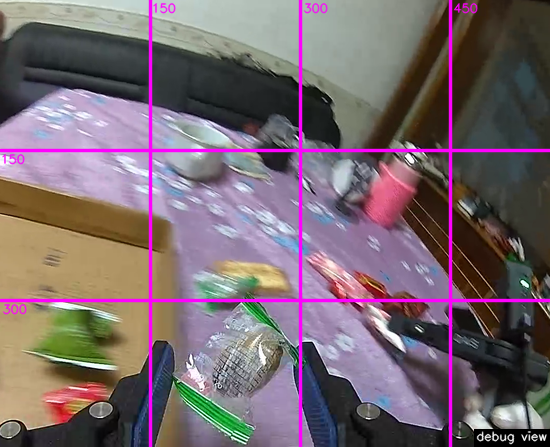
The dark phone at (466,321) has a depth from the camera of 490 mm.
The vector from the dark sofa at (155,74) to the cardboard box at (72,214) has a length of 1302 mm.
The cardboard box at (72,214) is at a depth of 252 mm.
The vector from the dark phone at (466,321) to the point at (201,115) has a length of 1354 mm.
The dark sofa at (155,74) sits 1296 mm from the camera.
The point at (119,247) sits 274 mm from the camera.
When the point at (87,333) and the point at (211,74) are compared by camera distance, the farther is the point at (211,74).
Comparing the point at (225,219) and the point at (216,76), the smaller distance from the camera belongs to the point at (225,219).
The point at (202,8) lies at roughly 1378 mm from the camera.
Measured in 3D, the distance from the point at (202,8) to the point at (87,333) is 1740 mm.
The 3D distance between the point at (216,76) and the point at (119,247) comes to 1369 mm.
